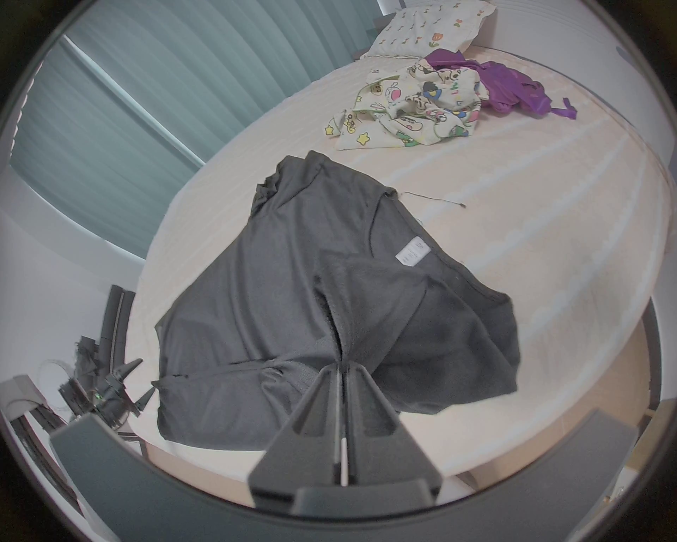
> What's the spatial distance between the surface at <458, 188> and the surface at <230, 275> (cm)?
35.3
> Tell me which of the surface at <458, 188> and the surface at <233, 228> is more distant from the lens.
surface at <233, 228>
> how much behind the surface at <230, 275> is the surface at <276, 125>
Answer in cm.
28.9
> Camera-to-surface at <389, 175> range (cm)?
22.9
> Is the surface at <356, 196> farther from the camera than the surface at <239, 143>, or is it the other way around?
surface at <239, 143>
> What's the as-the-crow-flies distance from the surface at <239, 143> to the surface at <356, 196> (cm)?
87.2
